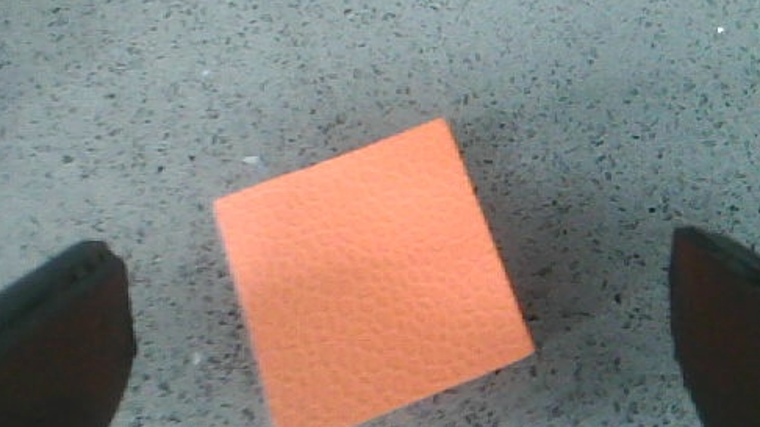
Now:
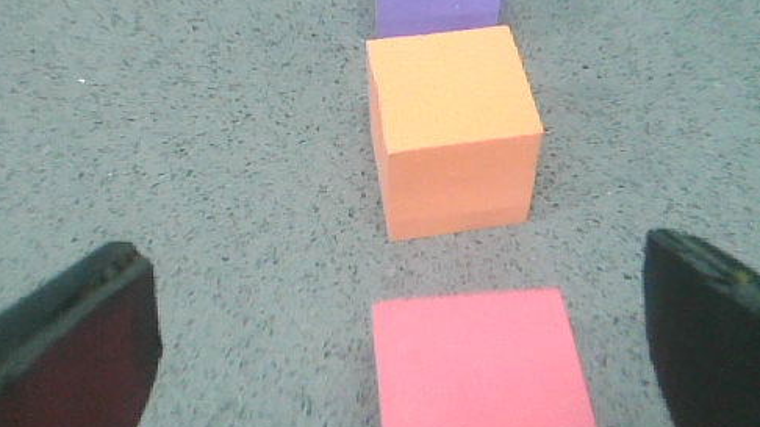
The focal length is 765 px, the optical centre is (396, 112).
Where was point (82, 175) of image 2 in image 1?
out of view
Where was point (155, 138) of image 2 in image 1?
out of view
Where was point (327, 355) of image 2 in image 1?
out of view
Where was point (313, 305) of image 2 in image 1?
out of view
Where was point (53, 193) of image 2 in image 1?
out of view
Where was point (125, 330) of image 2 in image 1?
on the gripper
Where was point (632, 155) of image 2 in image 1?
hidden
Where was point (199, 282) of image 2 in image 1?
out of view
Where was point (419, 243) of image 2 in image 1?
out of view
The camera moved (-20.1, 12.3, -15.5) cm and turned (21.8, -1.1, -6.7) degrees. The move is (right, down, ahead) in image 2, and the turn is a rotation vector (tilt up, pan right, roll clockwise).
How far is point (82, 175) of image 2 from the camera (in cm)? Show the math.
Same point in image 1: out of view, so can't triangulate
Depth ≈ 34.3 cm
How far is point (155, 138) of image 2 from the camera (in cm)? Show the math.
Same point in image 1: out of view, so can't triangulate
Depth ≈ 35.7 cm
